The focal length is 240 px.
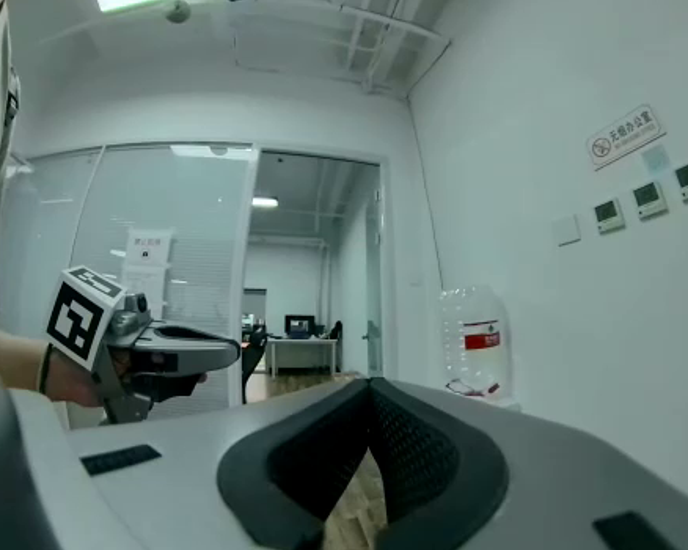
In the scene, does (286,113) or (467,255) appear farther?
(286,113)

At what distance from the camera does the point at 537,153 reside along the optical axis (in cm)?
67.5

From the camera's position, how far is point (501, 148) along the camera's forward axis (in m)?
0.858

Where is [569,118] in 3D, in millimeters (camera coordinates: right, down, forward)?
(774, -544, 516)

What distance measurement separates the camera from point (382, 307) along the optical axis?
1503 mm

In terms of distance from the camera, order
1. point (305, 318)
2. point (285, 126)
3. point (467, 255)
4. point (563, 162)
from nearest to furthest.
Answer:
1. point (563, 162)
2. point (467, 255)
3. point (285, 126)
4. point (305, 318)

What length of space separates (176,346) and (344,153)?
67.94 inches

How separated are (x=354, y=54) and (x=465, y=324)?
231.6cm

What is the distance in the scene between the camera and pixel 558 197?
615 millimetres

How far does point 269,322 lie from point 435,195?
443.9cm

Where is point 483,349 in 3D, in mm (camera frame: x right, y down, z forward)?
(520, 290, 794)

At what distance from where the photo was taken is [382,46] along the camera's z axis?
1434 mm

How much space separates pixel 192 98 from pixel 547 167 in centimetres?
242.6

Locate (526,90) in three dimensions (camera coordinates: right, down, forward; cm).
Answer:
(75.3, -77.7, 66.3)

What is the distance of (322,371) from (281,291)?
1.914 metres

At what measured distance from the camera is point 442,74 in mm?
1256

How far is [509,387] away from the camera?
2.649 ft

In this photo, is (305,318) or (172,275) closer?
(172,275)

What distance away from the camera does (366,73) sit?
1.693 m

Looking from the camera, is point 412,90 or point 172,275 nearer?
point 172,275

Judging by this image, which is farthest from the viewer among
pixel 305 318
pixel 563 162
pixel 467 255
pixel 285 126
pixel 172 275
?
pixel 305 318

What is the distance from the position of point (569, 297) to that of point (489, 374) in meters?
0.421

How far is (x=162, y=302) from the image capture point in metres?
1.268
